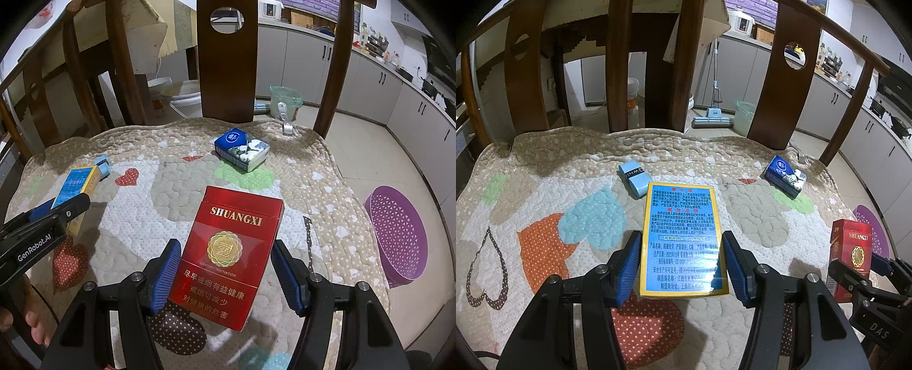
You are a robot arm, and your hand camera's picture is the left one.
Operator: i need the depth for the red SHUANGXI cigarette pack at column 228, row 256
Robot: The depth of the red SHUANGXI cigarette pack at column 228, row 256 is 10.2 centimetres.
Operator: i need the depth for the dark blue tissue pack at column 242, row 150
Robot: The depth of the dark blue tissue pack at column 242, row 150 is 25.3 centimetres.
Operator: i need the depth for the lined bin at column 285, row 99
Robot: The depth of the lined bin at column 285, row 99 is 102.4 centimetres.
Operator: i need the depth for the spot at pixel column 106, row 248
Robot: The depth of the spot at pixel column 106, row 248 is 17.7 centimetres.
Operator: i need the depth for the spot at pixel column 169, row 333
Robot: The depth of the spot at pixel column 169, row 333 is 12.4 centimetres.
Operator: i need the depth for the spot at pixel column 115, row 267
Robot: The depth of the spot at pixel column 115, row 267 is 16.4 centimetres.
